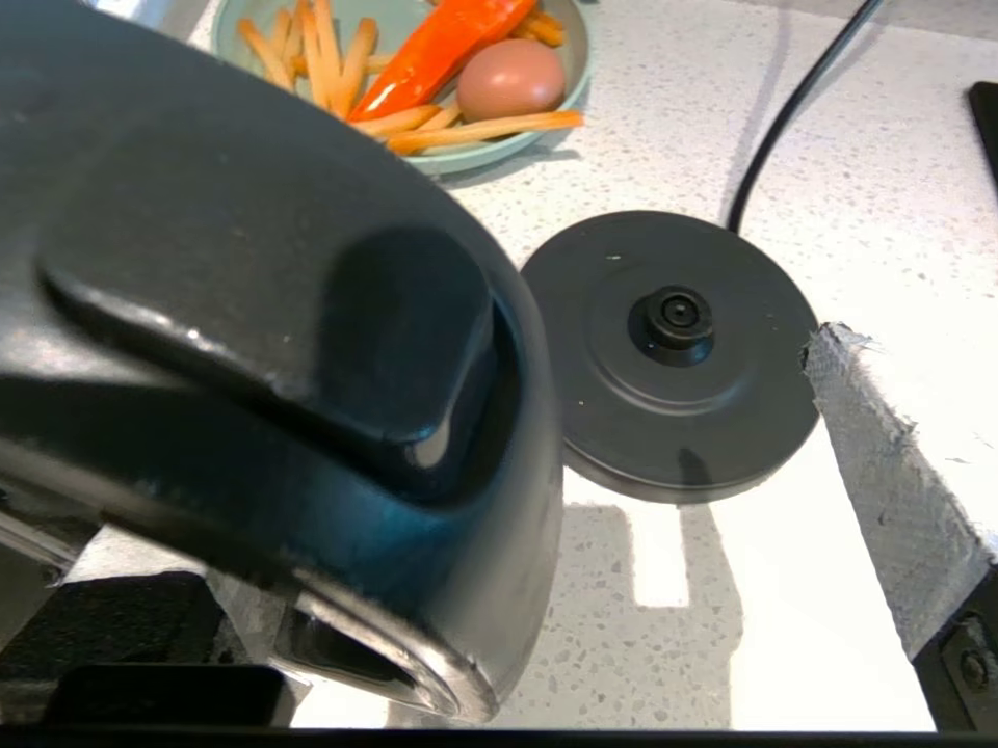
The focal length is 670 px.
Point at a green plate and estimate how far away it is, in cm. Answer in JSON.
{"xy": [514, 145], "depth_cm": 32.6}
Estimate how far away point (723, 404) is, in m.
0.273
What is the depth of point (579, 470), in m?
0.270
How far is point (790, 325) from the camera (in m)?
0.295
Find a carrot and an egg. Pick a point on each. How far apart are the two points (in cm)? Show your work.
Carrot: at (440, 47), depth ≈ 33.9 cm
Egg: at (510, 79), depth ≈ 33.0 cm
Gap in the image plane ≈ 4.2 cm
Depth gap = 33.9 − 33.0 = 0.9 cm
Distance = √(gap in the image plane² + depth gap²) = √(4.2² + 0.9²) = 4.3 cm
